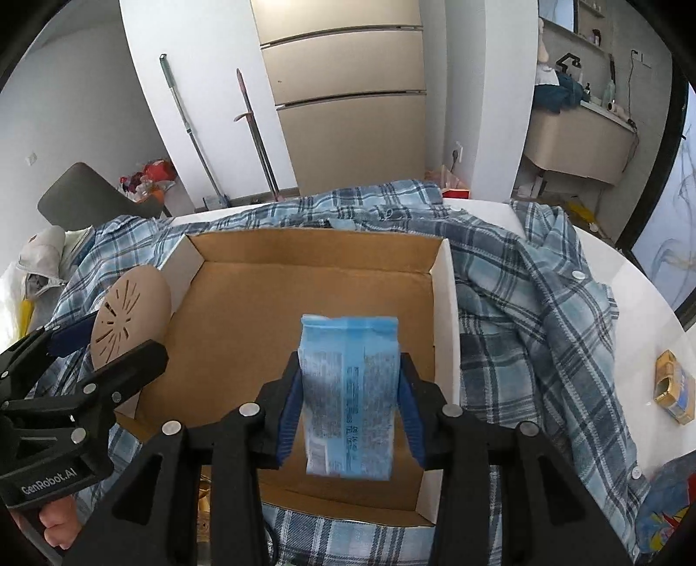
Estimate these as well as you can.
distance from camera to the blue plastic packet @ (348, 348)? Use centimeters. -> Around 10.5 cm.
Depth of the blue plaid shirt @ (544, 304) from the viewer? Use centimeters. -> 14.6 cm, roughly.
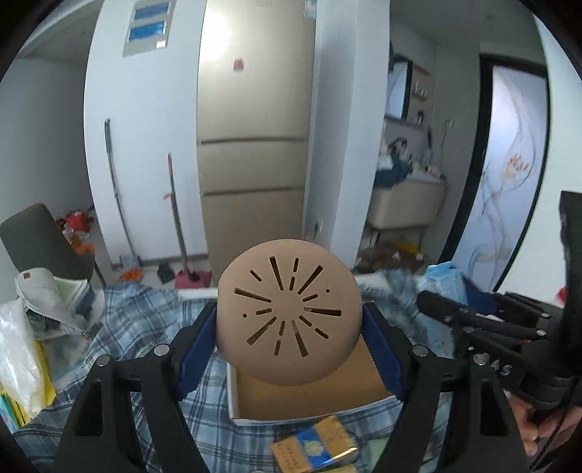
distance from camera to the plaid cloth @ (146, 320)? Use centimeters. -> Around 31.6 cm.
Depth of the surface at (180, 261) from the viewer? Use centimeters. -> 166.1 cm, roughly.
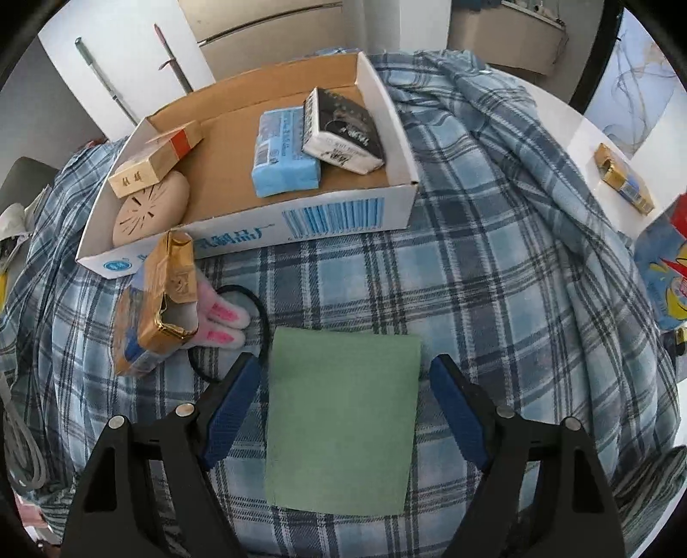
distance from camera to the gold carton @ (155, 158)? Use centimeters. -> Around 14.1 cm.
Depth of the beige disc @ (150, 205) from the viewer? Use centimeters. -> 15.9 cm, roughly.
